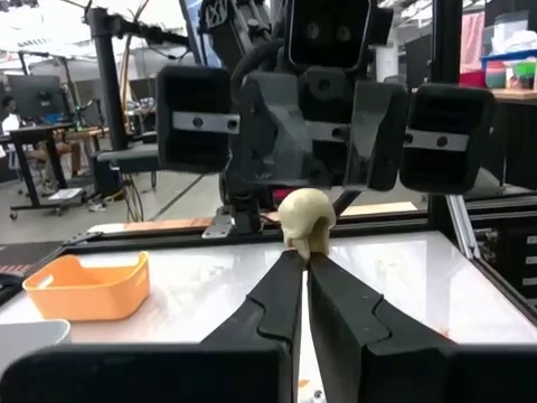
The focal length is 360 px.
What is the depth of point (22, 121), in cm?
375.8
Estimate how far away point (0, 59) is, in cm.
479.2
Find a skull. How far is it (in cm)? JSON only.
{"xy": [307, 213], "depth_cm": 10.8}
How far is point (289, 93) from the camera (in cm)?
18.3
